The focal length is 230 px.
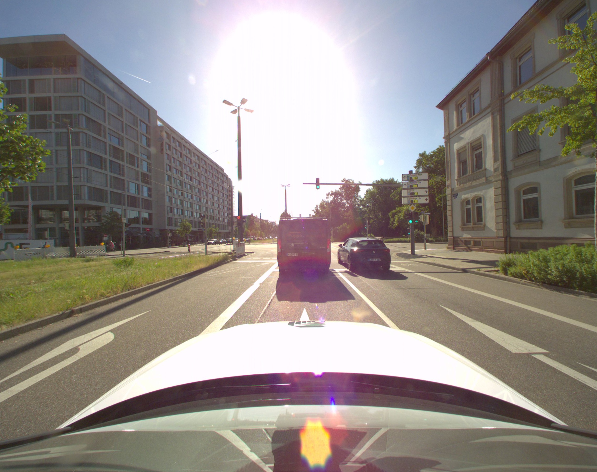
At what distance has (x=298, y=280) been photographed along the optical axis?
761 cm

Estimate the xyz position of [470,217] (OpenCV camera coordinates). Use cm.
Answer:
(1289, -138, 1667)

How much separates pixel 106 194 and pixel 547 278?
59.3 meters

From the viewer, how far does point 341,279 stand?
25.5 feet

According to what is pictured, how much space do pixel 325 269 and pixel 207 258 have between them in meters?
7.35

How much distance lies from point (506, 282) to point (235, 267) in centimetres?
1059

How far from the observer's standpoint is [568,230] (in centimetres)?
1022

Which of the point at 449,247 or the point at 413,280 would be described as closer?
the point at 413,280

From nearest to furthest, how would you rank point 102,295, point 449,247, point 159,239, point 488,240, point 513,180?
point 102,295, point 513,180, point 488,240, point 449,247, point 159,239

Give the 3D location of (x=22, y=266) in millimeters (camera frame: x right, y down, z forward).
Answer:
(-17166, 1868, 14491)

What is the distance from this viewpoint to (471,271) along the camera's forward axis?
8708 millimetres

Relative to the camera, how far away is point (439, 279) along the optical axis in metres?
7.44

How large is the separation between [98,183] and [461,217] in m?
56.9

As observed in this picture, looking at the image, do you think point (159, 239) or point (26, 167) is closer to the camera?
point (26, 167)

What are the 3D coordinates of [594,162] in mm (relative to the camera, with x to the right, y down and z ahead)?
(8177, -2000, 6062)

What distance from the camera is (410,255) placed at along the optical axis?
16.0m

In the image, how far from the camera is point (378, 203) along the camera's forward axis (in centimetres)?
7214

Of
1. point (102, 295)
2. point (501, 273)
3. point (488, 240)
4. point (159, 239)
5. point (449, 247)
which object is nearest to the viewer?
point (102, 295)

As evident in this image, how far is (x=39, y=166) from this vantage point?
6.10 meters

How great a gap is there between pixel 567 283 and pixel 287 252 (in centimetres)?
791

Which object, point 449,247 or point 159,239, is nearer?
point 449,247

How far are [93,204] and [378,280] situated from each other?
175 ft

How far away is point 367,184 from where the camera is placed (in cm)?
1711
